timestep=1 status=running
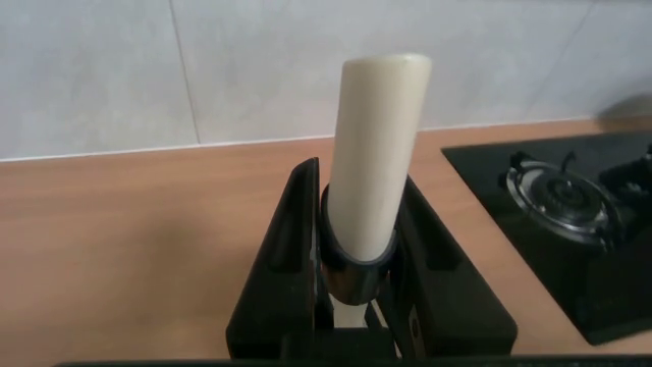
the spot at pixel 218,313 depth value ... 42cm
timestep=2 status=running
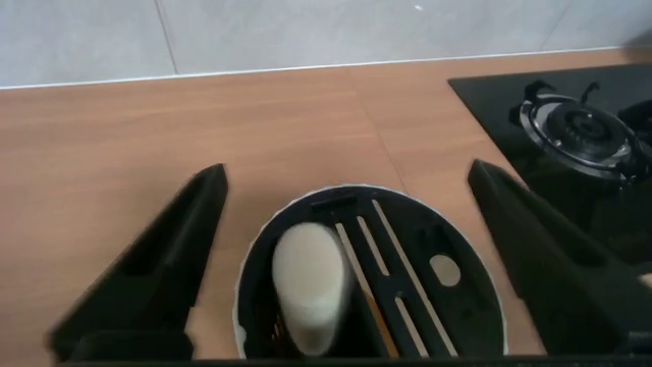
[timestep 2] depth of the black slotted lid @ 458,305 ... 17cm
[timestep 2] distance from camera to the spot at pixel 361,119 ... 56cm
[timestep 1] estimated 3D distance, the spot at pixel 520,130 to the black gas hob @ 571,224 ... 33cm
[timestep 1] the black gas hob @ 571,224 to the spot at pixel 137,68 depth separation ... 10cm
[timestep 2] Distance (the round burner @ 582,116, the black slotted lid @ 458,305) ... 62cm
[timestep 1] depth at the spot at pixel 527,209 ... 64cm
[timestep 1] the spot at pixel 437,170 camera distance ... 69cm
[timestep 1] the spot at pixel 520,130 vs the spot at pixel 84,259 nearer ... the spot at pixel 84,259
